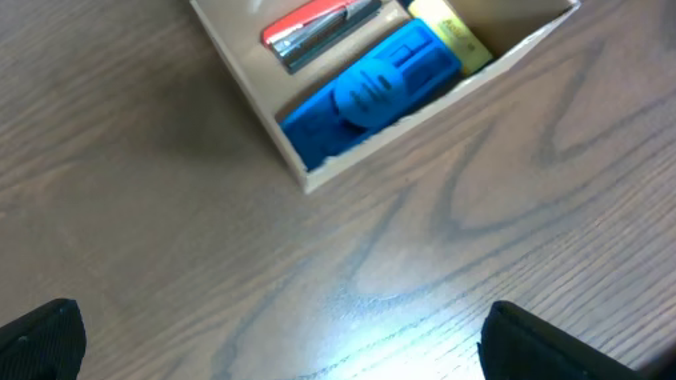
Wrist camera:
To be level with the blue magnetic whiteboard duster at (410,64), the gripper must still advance 25.9 cm.
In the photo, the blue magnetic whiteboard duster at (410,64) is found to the right of the gripper.
